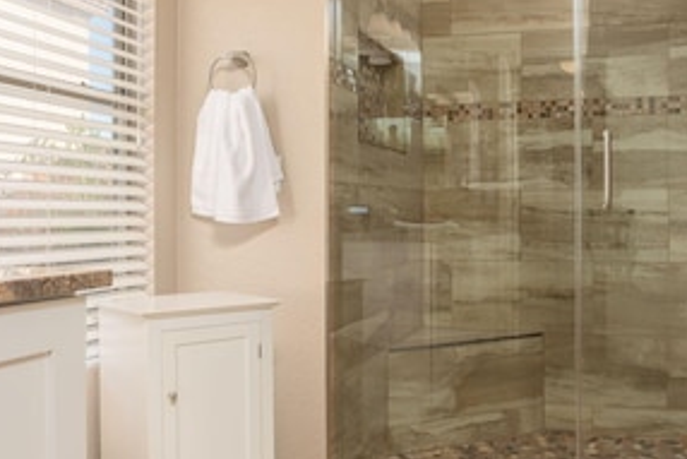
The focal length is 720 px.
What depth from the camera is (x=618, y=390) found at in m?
2.80

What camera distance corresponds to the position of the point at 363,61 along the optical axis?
2711 millimetres

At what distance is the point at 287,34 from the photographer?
8.02 ft

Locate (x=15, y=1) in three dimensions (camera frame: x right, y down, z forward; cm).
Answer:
(-83, -58, 200)

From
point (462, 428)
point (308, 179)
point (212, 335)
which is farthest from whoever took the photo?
point (462, 428)

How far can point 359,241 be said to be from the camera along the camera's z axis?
260cm

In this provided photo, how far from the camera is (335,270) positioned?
2.43m

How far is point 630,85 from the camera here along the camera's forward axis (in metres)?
2.82

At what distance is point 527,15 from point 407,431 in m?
1.82

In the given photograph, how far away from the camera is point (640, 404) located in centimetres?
280

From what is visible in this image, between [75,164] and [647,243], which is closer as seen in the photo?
[75,164]

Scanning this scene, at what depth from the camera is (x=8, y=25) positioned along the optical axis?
1977mm

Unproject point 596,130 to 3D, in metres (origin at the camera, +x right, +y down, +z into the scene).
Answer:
(1.03, -0.40, 2.83)

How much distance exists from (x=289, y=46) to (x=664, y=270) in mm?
1720

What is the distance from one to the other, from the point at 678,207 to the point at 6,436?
2.56 m

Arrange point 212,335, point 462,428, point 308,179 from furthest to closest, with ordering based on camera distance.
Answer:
point 462,428, point 308,179, point 212,335

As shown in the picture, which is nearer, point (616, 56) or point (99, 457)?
point (99, 457)

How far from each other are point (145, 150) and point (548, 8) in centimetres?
175

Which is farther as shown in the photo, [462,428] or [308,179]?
[462,428]

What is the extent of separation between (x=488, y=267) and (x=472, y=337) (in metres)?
0.31

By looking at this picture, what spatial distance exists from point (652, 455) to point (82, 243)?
6.94ft

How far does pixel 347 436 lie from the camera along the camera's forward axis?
2470 millimetres

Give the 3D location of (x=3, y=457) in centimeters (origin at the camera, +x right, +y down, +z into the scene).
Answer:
(-47, 33, 108)
